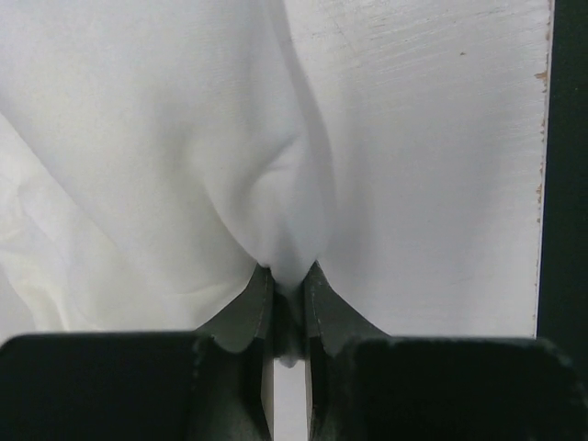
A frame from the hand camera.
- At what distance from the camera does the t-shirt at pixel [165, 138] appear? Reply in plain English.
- Around 145 millimetres.
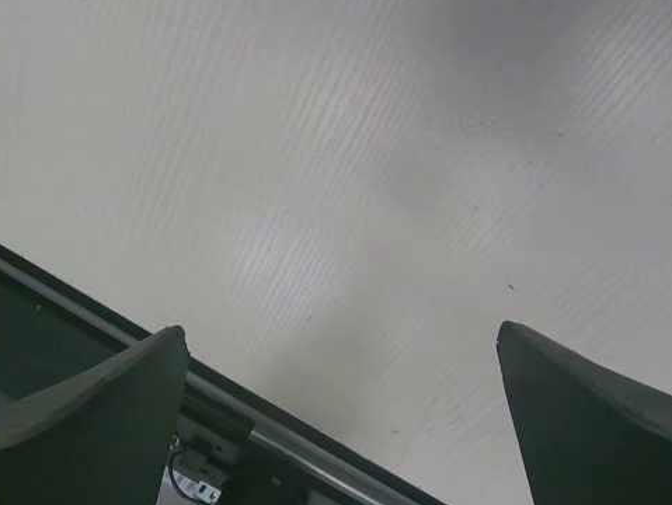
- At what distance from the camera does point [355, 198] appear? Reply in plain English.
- Around 278 millimetres.
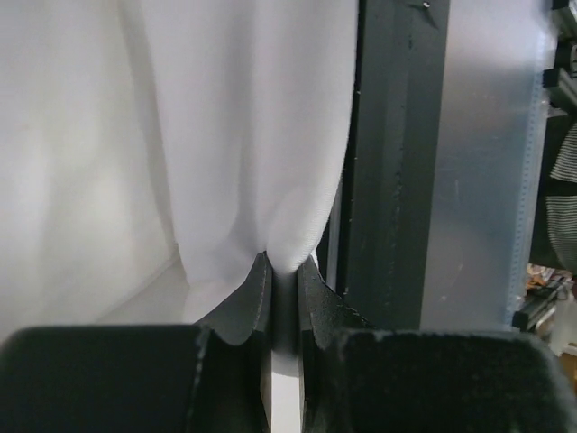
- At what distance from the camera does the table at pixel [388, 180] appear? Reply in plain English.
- Around 303 millimetres.
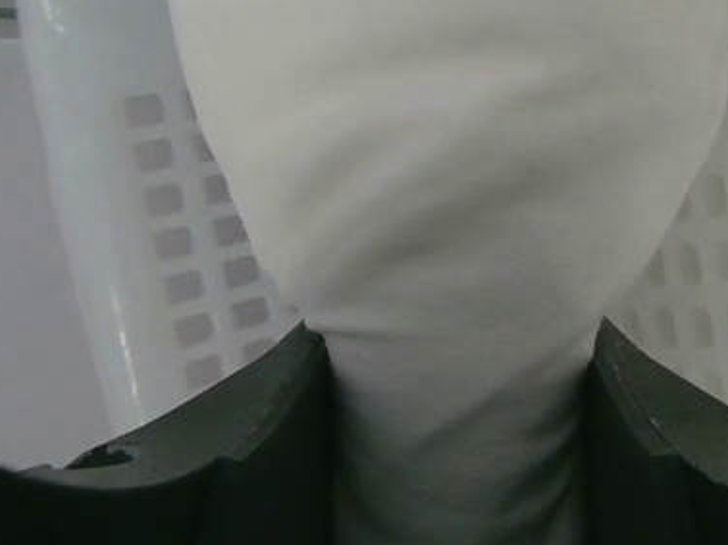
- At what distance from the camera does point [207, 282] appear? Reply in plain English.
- Around 191 millimetres.
